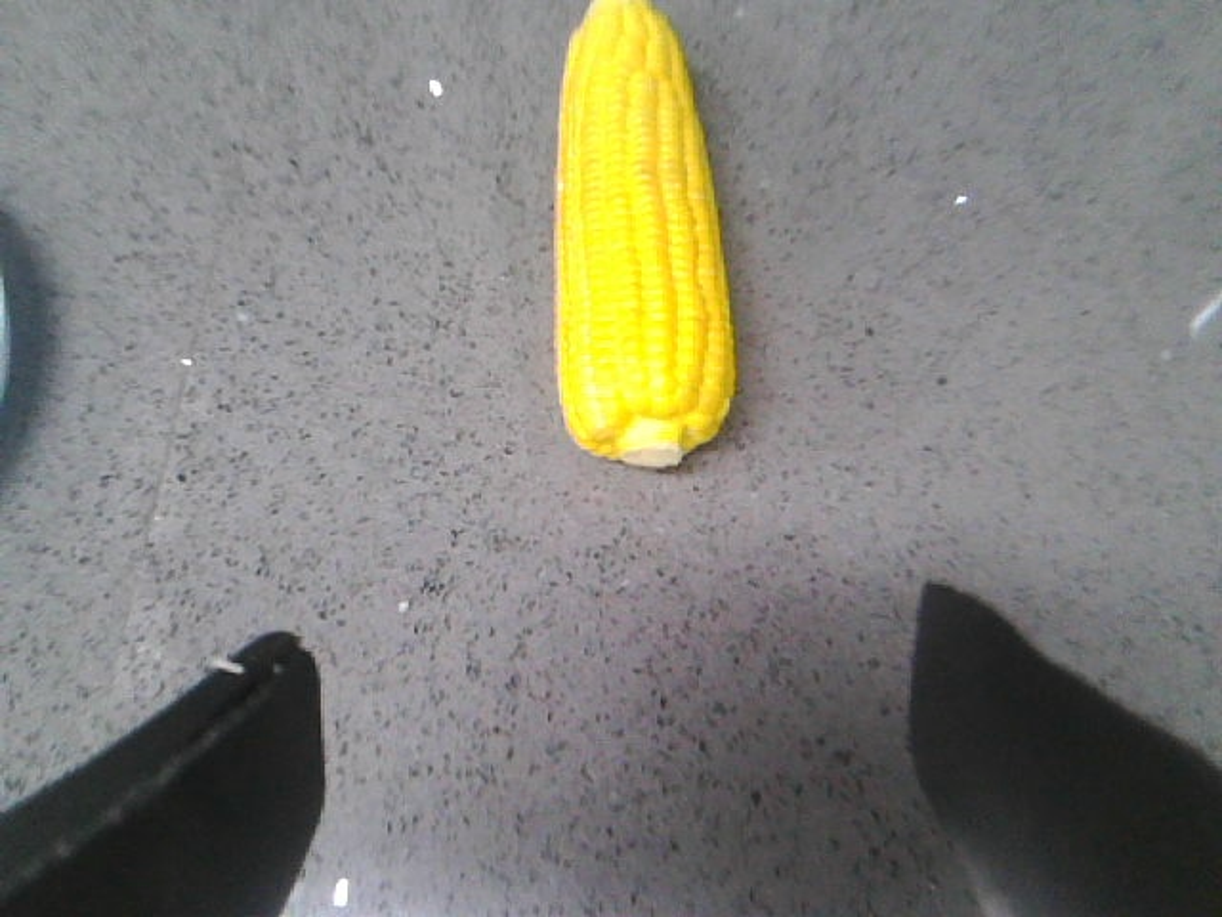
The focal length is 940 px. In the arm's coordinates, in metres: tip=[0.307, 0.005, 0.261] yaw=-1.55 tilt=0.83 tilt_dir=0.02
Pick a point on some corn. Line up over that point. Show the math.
Corn: pixel (642, 300)
Where the gripper would land: (633, 813)
Offset right in the image ≈ 0.007 m
Offset up in the image ≈ 0.126 m
Image right, in the arm's axes = (cos(yaw), sin(yaw)) = (cos(-1.55), sin(-1.55)) = (0.021, -1.000)
Image up, in the arm's axes = (-sin(yaw), cos(yaw)) = (1.000, 0.021)
Move = offset right · image right + offset up · image up = 0.007 · (0.021, -1.000) + 0.126 · (1.000, 0.021) = (0.126, -0.004) m
Goal = tip + move = (0.307, 0.005) + (0.126, -0.004) = (0.433, 0.001) m
Distance to move = √(0.126² + (-0.004)²) = 0.126 m
Lined up already (within 0.02 m)? 0.126 ≥ 0.02, so no
